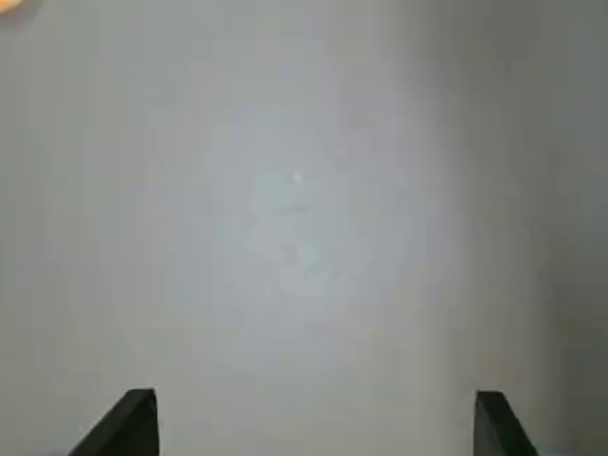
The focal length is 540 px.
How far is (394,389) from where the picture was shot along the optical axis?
1.948 ft

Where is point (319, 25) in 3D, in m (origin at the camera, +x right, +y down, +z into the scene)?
(0.015, -0.186, 0.493)

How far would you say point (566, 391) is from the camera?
1.868 feet

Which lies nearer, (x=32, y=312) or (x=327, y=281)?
(x=327, y=281)

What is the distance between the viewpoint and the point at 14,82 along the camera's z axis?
0.545m

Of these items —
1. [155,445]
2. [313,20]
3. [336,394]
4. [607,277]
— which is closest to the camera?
[155,445]

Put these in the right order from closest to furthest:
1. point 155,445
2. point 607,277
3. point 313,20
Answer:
point 155,445, point 313,20, point 607,277

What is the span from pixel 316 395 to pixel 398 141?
0.976ft

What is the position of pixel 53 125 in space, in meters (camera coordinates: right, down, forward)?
(-0.247, -0.102, 0.553)

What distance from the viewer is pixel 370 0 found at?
481 mm

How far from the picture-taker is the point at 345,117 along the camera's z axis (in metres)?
0.514

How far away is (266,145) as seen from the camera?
532 millimetres

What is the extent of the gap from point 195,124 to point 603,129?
1.281 ft

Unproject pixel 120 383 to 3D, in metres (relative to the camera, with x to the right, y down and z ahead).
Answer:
(-0.208, 0.177, 0.634)

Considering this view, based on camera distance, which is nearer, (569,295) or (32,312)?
(569,295)

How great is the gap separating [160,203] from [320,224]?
16.4cm

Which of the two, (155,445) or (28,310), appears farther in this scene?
(28,310)

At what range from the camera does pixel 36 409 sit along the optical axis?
2.157 feet

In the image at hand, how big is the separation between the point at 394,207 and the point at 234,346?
23.4cm

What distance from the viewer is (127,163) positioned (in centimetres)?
55.5

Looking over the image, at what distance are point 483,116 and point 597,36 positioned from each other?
0.399 feet

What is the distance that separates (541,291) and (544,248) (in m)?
0.047

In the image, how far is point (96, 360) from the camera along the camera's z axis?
24.74 inches
